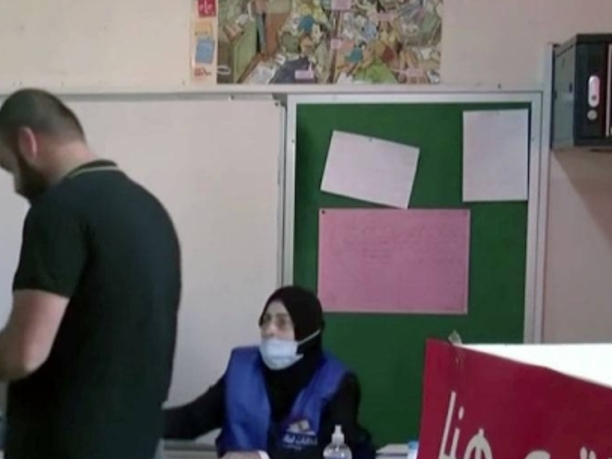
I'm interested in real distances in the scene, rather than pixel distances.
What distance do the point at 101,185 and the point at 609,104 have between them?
1804 millimetres

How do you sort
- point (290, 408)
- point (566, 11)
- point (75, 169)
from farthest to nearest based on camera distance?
point (566, 11) → point (290, 408) → point (75, 169)

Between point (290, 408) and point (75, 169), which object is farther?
point (290, 408)

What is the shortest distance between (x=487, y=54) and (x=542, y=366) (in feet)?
6.96

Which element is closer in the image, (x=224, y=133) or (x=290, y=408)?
(x=290, y=408)

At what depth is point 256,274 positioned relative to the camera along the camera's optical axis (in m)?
3.25

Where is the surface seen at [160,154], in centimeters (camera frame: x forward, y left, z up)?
(328, 54, 28)

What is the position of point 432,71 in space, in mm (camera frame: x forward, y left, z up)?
(3228, -451, 565)

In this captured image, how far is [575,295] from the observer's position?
3.23m

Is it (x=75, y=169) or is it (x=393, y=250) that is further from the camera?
(x=393, y=250)

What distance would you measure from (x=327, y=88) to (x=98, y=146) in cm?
88

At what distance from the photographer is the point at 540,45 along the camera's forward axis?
320 cm

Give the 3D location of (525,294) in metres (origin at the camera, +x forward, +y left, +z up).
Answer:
(3.22, -0.78, -0.23)

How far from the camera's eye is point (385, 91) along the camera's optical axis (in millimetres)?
3219

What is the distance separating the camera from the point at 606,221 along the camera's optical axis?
3206mm

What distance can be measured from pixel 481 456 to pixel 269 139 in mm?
2065

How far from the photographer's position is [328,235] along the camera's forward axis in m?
3.26

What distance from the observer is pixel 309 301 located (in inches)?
110

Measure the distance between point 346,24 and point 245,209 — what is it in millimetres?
760

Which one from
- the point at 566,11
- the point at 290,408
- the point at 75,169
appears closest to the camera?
the point at 75,169

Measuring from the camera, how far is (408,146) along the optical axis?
3.24m

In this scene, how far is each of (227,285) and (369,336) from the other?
1.79 ft

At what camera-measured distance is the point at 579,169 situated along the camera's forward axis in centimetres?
320
